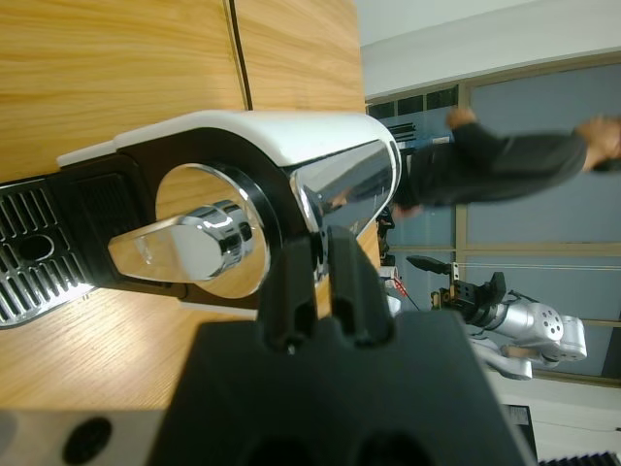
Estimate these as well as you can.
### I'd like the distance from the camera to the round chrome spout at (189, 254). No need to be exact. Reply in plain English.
Maybe 115 mm.

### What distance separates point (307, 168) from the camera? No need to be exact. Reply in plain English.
Somewhere near 122 mm.

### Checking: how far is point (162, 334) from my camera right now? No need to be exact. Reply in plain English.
That's 296 mm.

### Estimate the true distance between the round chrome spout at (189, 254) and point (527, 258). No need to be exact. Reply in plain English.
Close to 2809 mm.

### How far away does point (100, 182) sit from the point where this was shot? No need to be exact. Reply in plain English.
Looks like 163 mm.

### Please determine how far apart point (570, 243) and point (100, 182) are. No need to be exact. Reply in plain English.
About 2861 mm.

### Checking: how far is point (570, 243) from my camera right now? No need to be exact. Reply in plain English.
Its depth is about 2164 mm.

